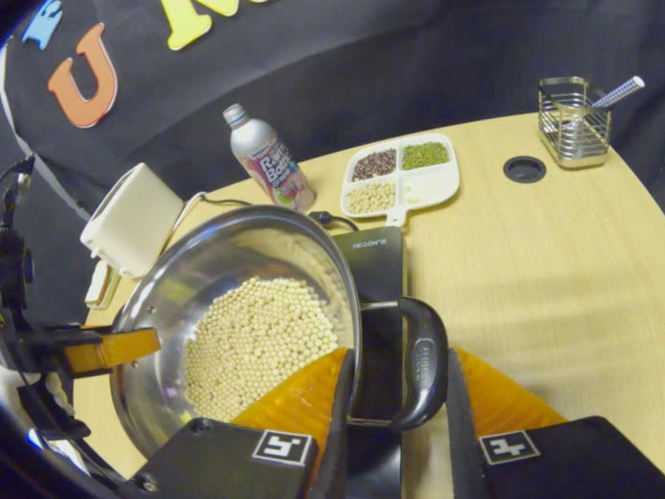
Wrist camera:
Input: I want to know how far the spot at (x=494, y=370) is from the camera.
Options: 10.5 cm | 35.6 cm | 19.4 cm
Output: 10.5 cm
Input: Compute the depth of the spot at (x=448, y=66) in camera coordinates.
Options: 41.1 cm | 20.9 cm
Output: 41.1 cm
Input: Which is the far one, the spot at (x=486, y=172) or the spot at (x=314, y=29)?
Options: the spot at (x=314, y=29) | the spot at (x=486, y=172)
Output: the spot at (x=314, y=29)
